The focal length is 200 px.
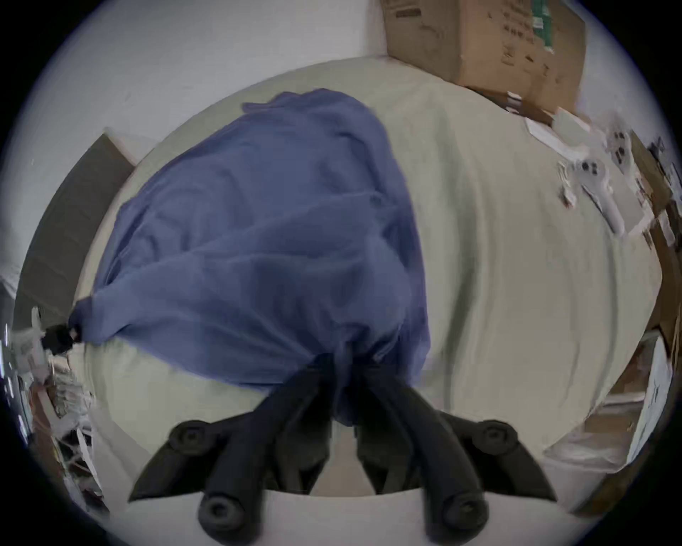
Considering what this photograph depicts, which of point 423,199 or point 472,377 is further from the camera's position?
point 423,199

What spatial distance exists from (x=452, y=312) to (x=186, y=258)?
0.24 m

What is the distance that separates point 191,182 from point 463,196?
12.86 inches

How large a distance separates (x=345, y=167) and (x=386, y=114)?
13.9cm

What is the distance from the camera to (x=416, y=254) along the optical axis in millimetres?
131

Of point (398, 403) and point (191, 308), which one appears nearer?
point (398, 403)

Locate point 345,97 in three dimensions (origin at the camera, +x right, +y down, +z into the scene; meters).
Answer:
(0.006, -0.244, 0.211)

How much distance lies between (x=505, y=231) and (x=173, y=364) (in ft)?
1.06

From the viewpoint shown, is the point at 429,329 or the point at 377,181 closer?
the point at 429,329

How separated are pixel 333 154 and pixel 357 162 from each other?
28 millimetres

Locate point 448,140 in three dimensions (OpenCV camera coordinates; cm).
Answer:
(12.1, -15.0, 17.4)

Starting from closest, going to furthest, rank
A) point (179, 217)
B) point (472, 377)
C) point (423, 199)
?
point (472, 377) < point (423, 199) < point (179, 217)

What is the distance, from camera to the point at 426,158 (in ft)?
0.54

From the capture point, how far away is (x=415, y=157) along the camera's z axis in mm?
168

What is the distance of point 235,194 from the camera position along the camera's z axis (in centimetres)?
18.8

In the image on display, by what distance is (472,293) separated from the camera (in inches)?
4.38

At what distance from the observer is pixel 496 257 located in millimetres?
117

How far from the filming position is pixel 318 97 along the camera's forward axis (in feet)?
0.72

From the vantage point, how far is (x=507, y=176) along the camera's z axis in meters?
0.14

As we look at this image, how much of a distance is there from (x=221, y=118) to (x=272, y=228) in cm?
51.8

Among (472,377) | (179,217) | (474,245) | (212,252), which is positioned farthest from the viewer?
(179,217)

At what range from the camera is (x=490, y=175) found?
0.481 feet

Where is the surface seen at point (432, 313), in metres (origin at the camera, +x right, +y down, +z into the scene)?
(0.056, 0.024, 0.113)
